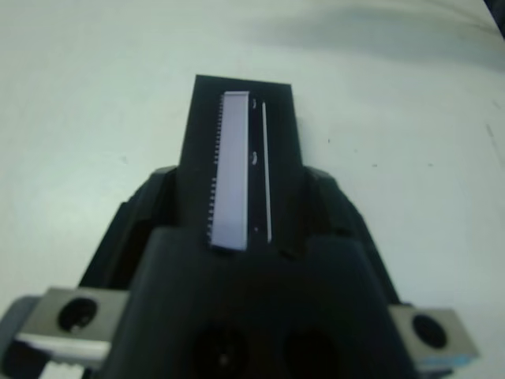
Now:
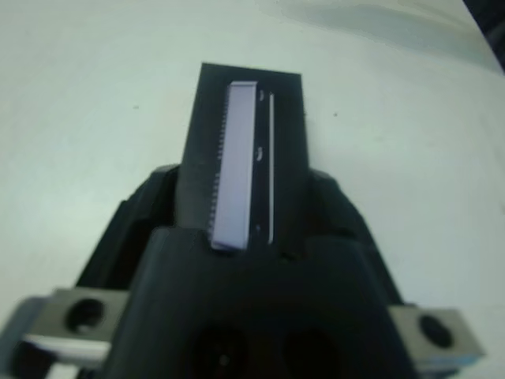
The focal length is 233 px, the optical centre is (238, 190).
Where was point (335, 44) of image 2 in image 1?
[311, 78]
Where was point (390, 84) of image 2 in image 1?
[376, 118]
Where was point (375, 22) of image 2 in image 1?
[355, 36]
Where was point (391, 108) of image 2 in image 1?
[379, 151]
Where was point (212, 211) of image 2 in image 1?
moved
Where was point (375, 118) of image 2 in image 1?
[361, 168]
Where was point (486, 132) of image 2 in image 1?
[486, 157]
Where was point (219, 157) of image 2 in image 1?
moved
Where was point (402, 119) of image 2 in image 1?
[391, 163]
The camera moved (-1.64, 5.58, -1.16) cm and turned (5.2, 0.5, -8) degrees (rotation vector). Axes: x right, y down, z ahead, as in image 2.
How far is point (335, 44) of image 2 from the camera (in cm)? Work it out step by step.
In image 1: (311, 78)
Lens distortion: small
Corrected for the turn = (311, 78) rotated by (-5.2, -0.5, 8) degrees = (319, 114)
Disparity in y = 114 - 44 = 70 px
Pixels from centre = 114 - 190 = -76 px
Depth = (focal length * move down - pixels from centre * move ahead) / disparity = (233 * 5.58 - (-76) * (-1.16)) / 70 = (1300.14 - 88.16) / 70 = 1211.98 / 70 = 17.3 cm
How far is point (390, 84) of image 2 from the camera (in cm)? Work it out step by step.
In image 1: (376, 118)
Lens distortion: small
Corrected for the turn = (376, 118) rotated by (-5.2, -0.5, 8) degrees = (378, 160)
Disparity in y = 160 - 84 = 76 px
Pixels from centre = 160 - 190 = -30 px
Depth = (focal length * move down - pixels from centre * move ahead) / disparity = (233 * 5.58 - (-30) * (-1.16)) / 76 = (1300.14 - 34.8) / 76 = 1265.34 / 76 = 16.6 cm
